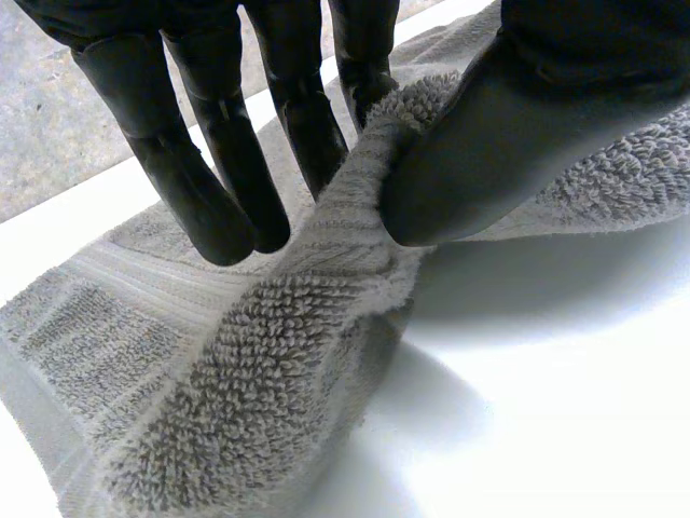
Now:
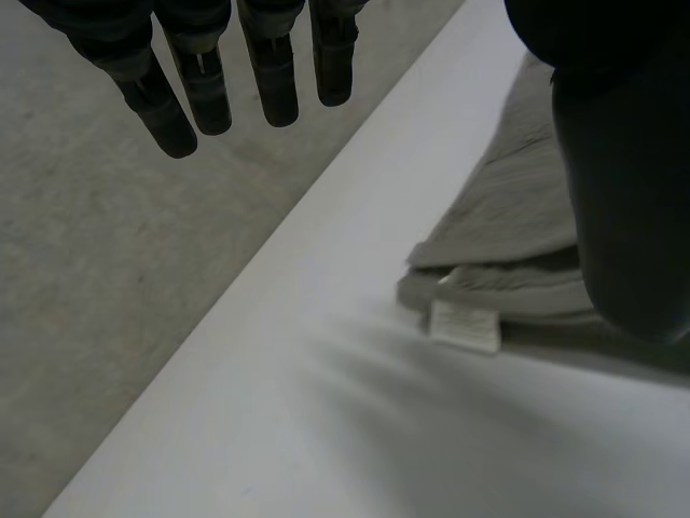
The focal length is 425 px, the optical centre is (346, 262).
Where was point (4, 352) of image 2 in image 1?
out of view
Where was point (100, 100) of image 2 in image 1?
out of view
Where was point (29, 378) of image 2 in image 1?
out of view
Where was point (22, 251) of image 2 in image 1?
out of view
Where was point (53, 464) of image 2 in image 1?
out of view
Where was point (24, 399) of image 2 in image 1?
out of view
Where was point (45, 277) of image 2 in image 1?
out of view
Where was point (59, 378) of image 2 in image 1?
out of view
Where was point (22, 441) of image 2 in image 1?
out of view
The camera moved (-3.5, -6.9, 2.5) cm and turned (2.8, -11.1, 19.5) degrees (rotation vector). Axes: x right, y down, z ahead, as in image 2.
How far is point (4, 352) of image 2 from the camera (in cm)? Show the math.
Same point in image 1: out of view, so can't triangulate
Depth ≈ 49.5 cm
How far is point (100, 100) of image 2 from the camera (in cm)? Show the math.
Same point in image 1: out of view, so can't triangulate
Depth ≈ 52.9 cm
